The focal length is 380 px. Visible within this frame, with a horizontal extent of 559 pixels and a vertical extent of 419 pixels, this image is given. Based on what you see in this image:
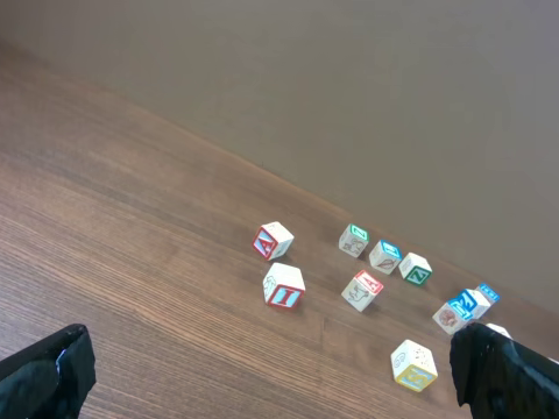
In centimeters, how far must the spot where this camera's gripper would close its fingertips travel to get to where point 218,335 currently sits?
22.8

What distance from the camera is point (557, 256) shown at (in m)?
0.632

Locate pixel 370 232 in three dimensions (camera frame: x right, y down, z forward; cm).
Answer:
(15.0, 3.7, 61.9)

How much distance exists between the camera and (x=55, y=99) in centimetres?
50.7

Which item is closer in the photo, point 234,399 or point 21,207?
point 234,399

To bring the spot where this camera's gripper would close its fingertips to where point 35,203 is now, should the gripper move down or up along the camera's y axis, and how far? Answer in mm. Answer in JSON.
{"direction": "up", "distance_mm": 40}

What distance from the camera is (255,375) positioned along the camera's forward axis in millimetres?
291

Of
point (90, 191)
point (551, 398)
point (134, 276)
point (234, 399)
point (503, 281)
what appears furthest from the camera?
point (503, 281)

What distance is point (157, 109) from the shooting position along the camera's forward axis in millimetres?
612

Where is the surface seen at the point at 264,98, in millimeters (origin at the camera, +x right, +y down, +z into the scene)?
(-22, -170, 580)

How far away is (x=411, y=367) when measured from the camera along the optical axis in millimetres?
345

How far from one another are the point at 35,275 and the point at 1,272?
0.021 m

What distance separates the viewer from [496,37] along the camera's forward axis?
50.3cm

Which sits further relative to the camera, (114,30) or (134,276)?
(114,30)

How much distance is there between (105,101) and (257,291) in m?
0.396

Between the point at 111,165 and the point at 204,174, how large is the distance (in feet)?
0.413

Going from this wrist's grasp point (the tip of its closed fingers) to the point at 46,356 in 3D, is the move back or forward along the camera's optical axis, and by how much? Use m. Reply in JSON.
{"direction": "back", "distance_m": 0.020}

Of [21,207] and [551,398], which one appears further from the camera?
[21,207]

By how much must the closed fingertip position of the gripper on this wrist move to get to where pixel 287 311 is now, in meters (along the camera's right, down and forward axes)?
(0.008, 0.065, 0.273)

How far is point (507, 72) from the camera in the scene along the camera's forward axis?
51.9 centimetres

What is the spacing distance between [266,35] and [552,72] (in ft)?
1.308

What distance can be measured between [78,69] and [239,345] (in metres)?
0.528

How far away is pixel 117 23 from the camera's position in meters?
0.560

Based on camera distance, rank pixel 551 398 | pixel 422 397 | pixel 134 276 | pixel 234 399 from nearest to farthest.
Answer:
pixel 551 398
pixel 234 399
pixel 134 276
pixel 422 397

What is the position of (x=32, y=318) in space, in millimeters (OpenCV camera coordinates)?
(-164, 72, 248)

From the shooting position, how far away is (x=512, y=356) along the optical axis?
75 mm

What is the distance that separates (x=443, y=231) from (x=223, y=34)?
471 mm
